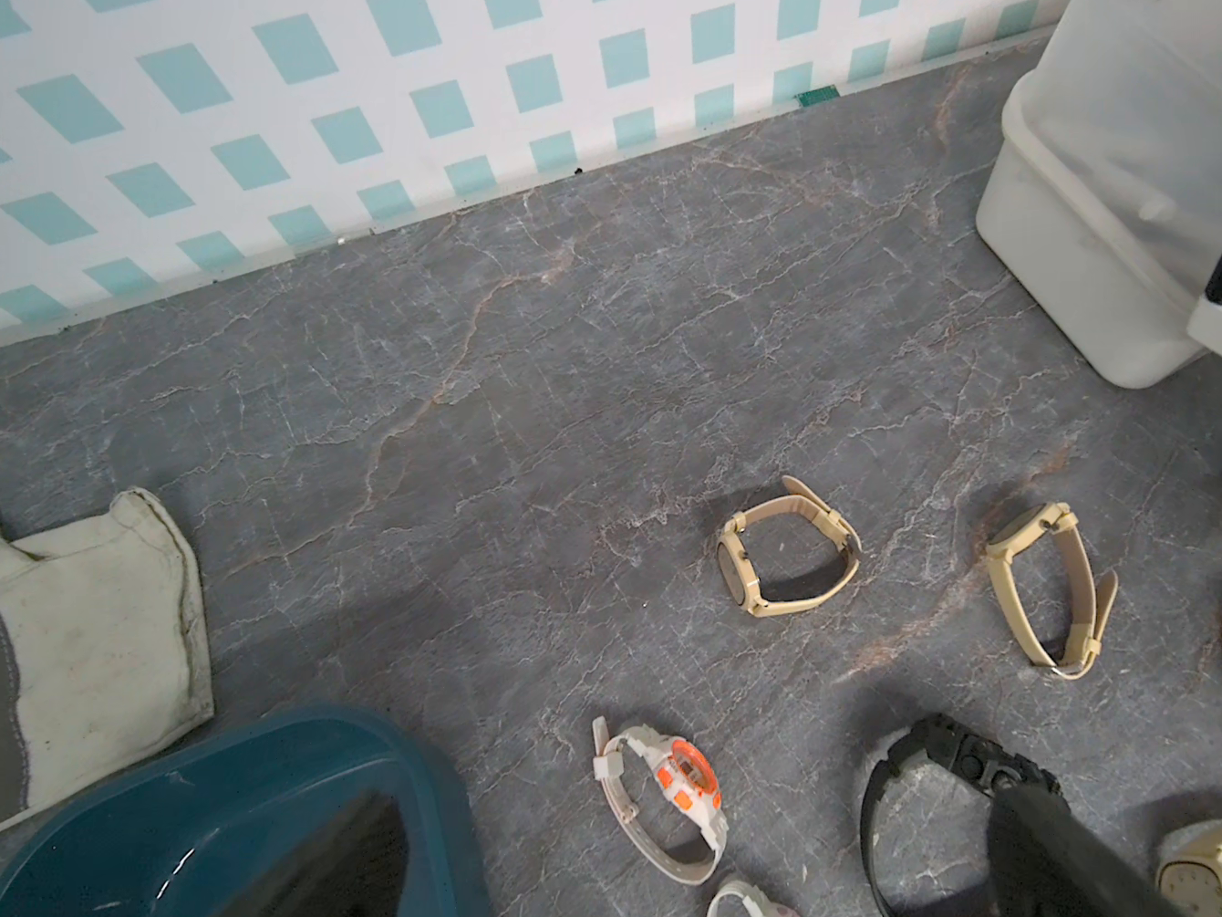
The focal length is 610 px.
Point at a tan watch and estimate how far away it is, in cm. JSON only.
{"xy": [1051, 519], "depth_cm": 27.4}
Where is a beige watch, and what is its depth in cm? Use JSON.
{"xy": [1196, 877], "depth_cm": 23.6}
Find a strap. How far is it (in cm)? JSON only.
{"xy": [643, 740], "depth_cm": 26.0}
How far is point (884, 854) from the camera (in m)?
0.259
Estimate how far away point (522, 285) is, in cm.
37.8
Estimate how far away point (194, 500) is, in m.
0.336
